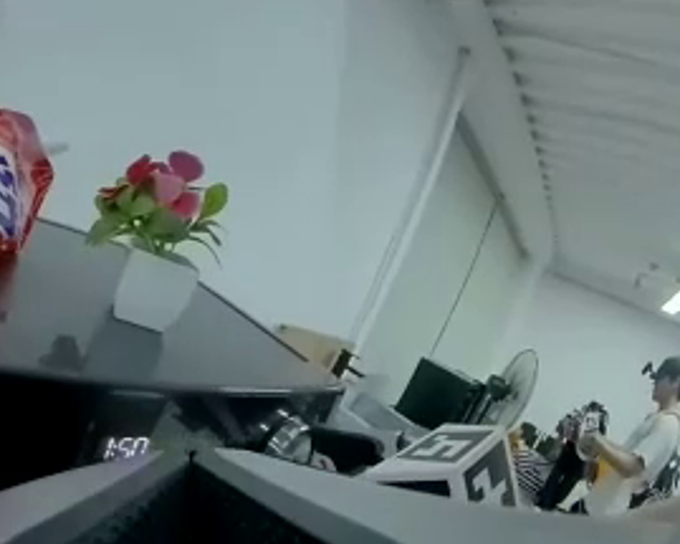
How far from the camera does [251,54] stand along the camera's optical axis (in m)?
1.055

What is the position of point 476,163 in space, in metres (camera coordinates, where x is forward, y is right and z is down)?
(3.093, 1.087, -0.820)

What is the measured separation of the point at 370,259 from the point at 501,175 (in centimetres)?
215.0

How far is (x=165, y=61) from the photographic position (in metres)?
0.851

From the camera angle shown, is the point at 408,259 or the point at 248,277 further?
the point at 408,259

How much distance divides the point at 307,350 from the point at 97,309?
1.495 meters

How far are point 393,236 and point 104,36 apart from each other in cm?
164.2

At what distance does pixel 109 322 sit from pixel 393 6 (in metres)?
1.772

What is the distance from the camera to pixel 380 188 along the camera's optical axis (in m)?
1.842

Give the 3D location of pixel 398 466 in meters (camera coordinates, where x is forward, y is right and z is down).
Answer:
(0.250, 0.044, 0.126)

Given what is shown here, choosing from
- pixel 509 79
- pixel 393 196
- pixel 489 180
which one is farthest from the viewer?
pixel 489 180

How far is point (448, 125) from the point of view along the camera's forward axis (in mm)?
2145

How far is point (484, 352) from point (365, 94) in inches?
180.72

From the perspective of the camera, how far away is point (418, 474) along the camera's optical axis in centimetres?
23.5

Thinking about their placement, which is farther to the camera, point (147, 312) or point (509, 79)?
point (509, 79)

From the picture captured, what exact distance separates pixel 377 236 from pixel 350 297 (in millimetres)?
326

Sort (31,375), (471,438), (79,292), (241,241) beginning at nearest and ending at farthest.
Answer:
(31,375)
(471,438)
(79,292)
(241,241)

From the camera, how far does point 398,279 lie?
8.461ft

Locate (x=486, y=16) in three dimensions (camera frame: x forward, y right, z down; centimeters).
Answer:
(201.6, 91.3, -137.0)

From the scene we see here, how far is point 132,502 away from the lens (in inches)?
2.52

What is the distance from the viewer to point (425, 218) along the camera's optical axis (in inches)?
103.27

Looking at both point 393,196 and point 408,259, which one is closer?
point 393,196

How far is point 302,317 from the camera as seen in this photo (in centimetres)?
169.1
